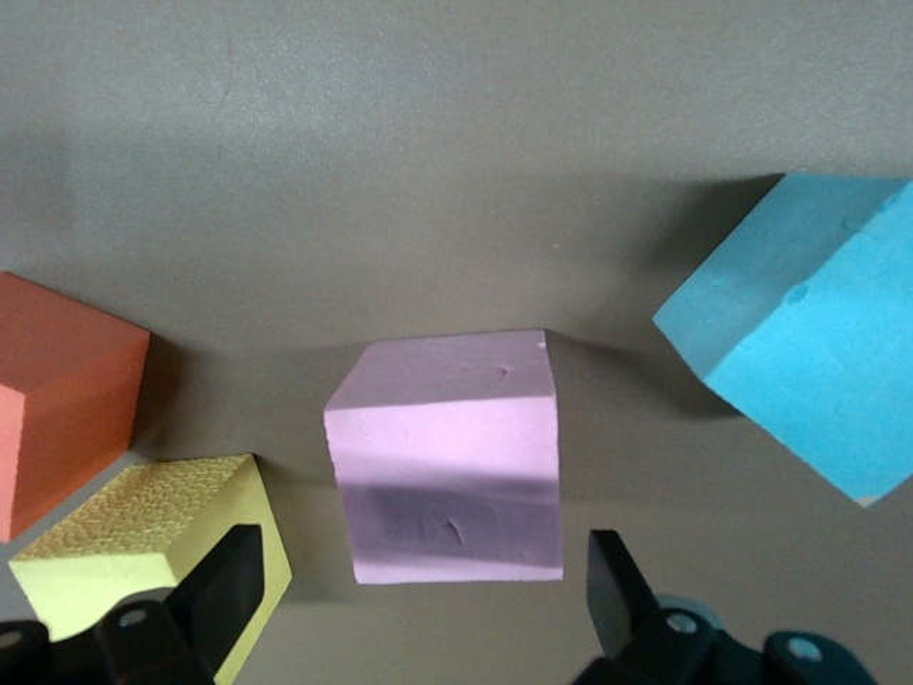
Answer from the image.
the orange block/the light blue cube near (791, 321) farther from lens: The orange block
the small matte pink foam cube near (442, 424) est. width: 6.2 cm
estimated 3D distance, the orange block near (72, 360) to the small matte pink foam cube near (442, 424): 13.0 cm
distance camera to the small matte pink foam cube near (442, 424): 14.9 cm
